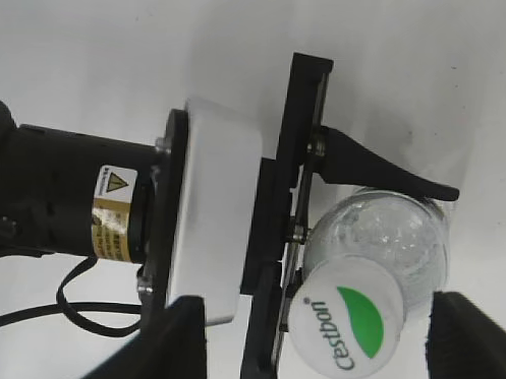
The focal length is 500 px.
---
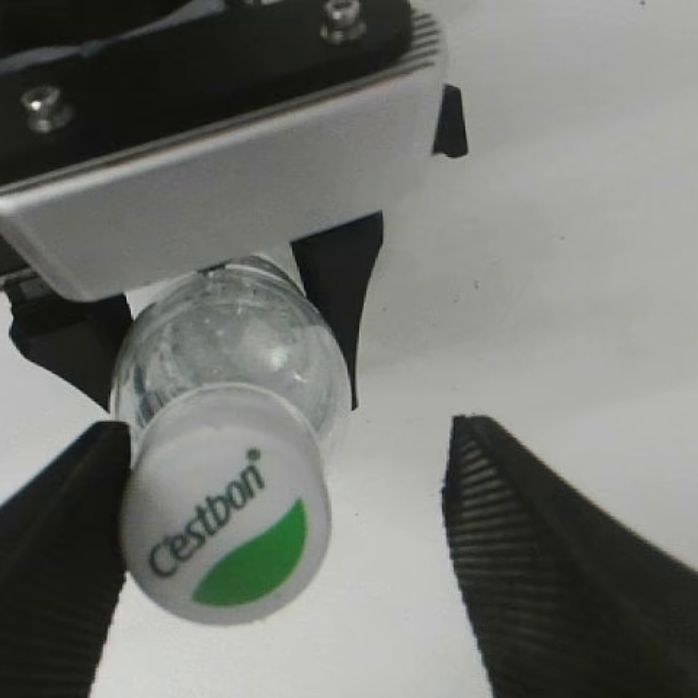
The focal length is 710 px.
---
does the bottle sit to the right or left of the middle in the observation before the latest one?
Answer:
Right
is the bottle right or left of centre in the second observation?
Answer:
Left
